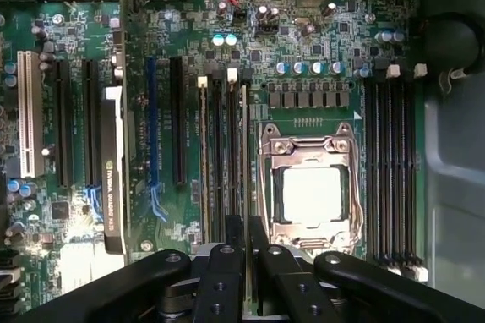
How far is the CPU socket at (315, 209) to the motherboard at (165, 119)? I need it in metres.

about 0.127 m

Please work out how wide the CPU socket is. I need it in metres.

about 0.074 m

